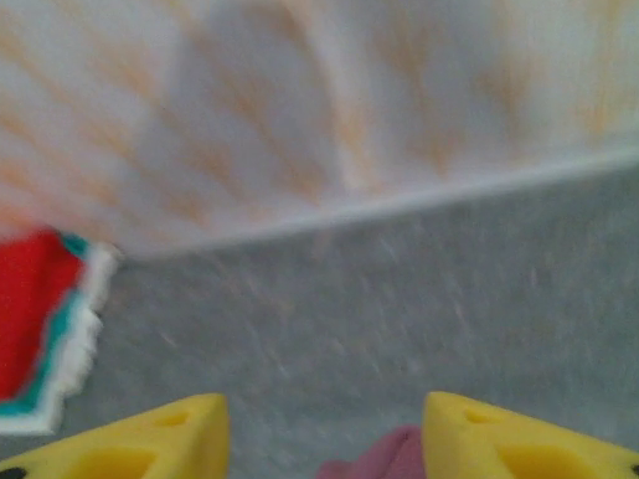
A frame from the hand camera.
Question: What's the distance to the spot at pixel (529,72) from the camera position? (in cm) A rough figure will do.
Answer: It's about 38 centimetres away.

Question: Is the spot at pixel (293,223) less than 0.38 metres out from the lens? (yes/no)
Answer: No.

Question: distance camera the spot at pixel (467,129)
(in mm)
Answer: Maybe 436 millimetres.

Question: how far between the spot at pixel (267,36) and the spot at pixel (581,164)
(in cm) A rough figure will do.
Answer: I'd say 30 centimetres.

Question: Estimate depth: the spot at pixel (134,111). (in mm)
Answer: Its depth is about 424 millimetres.

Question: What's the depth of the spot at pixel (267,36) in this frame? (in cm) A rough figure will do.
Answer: Maybe 36 centimetres.

